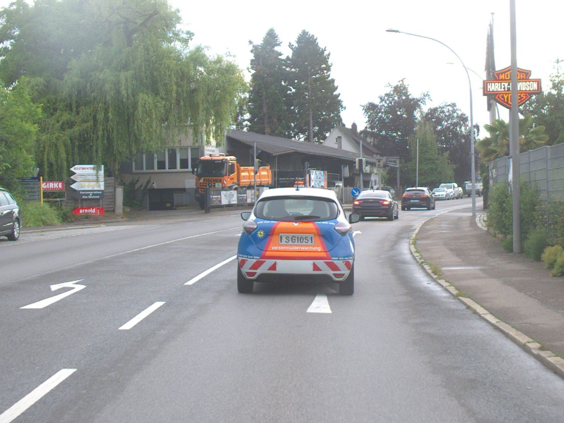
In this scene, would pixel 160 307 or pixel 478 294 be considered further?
pixel 478 294

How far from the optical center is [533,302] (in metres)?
15.4

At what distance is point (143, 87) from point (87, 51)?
8.91m

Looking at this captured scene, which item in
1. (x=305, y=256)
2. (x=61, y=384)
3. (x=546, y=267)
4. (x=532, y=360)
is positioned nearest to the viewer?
(x=61, y=384)

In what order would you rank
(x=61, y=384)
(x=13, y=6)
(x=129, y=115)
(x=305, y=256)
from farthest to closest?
(x=13, y=6)
(x=129, y=115)
(x=305, y=256)
(x=61, y=384)

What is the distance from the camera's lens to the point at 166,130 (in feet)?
225

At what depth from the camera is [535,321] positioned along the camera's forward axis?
13629 mm

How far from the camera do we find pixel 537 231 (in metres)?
26.2

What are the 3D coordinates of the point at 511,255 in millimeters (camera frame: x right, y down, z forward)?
(4765, 908, 25492)

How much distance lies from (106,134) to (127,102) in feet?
6.91

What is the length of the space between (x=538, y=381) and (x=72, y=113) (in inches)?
2404

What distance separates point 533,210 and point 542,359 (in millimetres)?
14646

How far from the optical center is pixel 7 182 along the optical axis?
43562 mm

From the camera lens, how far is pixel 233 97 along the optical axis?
72.6 m

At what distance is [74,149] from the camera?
67.4 meters

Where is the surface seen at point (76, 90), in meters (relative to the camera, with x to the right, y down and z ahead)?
(-11.58, -6.75, 68.98)

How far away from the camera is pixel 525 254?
81.3 ft

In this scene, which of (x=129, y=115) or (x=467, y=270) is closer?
(x=467, y=270)

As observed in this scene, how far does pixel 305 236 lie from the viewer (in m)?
16.8

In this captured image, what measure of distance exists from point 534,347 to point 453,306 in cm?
437

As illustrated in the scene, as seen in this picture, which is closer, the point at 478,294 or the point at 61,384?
the point at 61,384

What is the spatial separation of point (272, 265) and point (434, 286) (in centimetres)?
342

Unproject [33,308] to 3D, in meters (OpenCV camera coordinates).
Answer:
(-3.09, 1.20, 15.27)
